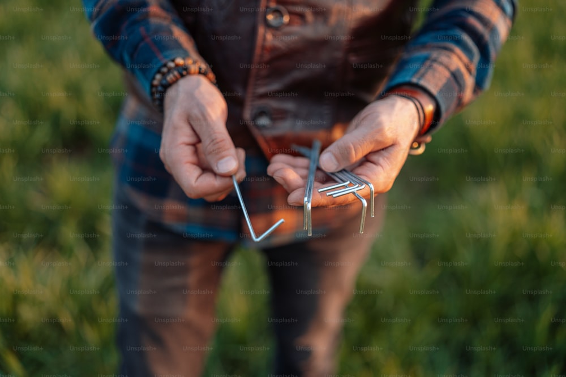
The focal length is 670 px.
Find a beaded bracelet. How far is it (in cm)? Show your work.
Location: (174, 76)
Edges: (151, 90), (205, 64)
Size in pixels = √((205 − 151)² + (90 − 64)²) = 60 px
True size ≈ 7.8 cm
Depth = focal length × true size / size in pixels = 670 × 7.8 / 60 = 87.1 cm
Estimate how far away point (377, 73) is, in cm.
99.5
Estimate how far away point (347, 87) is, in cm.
97.2
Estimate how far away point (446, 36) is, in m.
0.935
